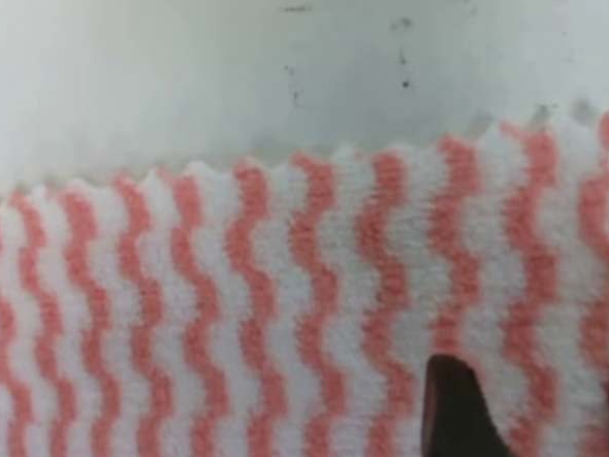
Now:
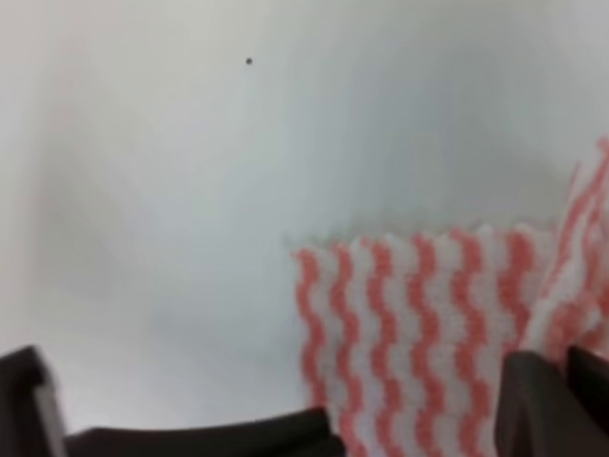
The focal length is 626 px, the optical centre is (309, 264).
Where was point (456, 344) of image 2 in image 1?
[36, 336]
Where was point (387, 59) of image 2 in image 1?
out of view
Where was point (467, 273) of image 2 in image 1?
[30, 248]
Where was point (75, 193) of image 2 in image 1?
out of view
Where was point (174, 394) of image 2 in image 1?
out of view
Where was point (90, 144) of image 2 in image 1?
out of view
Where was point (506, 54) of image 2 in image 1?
out of view
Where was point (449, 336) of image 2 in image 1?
[27, 329]
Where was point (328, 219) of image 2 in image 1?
out of view
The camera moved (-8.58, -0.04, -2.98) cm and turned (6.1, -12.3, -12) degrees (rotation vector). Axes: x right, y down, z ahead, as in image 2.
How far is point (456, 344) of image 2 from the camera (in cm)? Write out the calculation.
Same point in image 1: (36, 336)
Lens distortion: small
Corrected for the turn = (36, 336) rotated by (-6.1, 12.3, 12) degrees = (166, 355)
Parallax in x = 166 - 456 = -290 px
Pixels from centre = 166 - 309 = -143 px
Depth = (focal length · move right - pixels from centre · move ahead) / parallax = (626 · (-8.58) - (-143) · (-2.98)) / (-290) = (-5371.08 - 426.14) / (-290) = -5797.22 / (-290) = 20.0 cm
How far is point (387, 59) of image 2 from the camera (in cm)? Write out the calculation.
Same point in image 1: out of view, so can't triangulate
Depth by eye ≈ 22.4 cm
